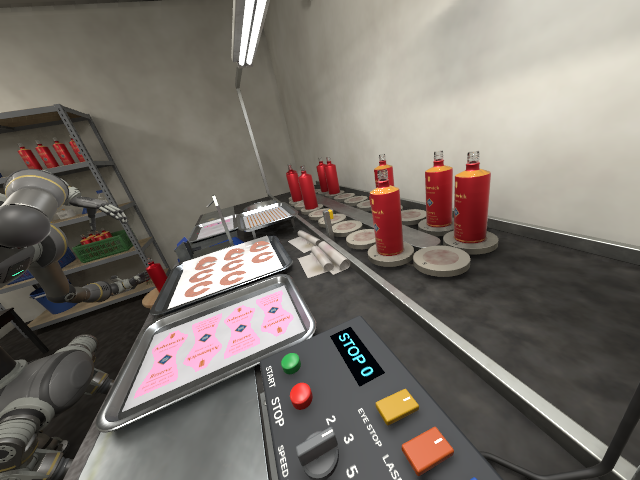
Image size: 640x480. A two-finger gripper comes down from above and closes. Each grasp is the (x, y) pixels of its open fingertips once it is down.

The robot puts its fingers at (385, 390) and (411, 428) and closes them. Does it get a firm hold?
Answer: Yes

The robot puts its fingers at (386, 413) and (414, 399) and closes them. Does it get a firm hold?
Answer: No

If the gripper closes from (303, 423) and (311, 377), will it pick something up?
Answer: Yes

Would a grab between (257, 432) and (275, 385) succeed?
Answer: No

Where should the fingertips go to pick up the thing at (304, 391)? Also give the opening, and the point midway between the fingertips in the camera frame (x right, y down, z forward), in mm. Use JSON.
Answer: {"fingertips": [[283, 408], [319, 388]], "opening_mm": 50, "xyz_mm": [-23, 206, 303]}

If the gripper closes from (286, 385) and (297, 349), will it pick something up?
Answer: Yes

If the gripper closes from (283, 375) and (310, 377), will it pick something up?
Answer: No

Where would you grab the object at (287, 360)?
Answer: [[276, 373], [307, 357]]

